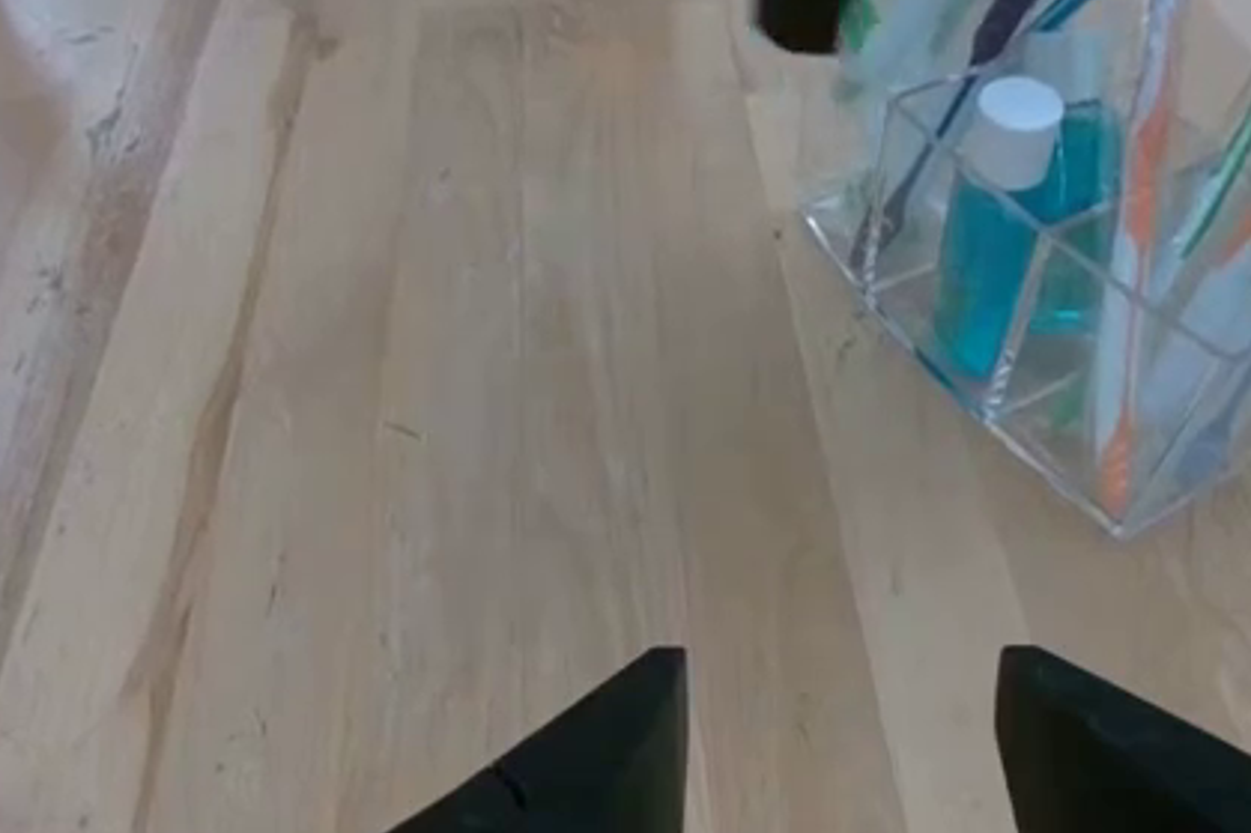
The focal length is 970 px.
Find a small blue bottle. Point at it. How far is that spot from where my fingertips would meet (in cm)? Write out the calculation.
Where the fingertips would meet: pixel (843, 684), depth ~ 10.9 cm
Small blue bottle: pixel (1013, 138), depth ~ 25.3 cm
Ahead = object depth - fingertip depth = 25.3 - 10.9 = 14.4 cm
Right of the fingertips ~ 5.9 cm
Down from the fingertips ~ -11.9 cm
Distance = sqrt(ahead**2 + right**2 + down**2) = sqrt(14.4**2 + 5.9**2 + (-11.9)**2) = 19.6 cm
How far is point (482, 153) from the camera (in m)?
0.387
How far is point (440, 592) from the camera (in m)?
0.276
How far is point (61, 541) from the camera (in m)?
0.282
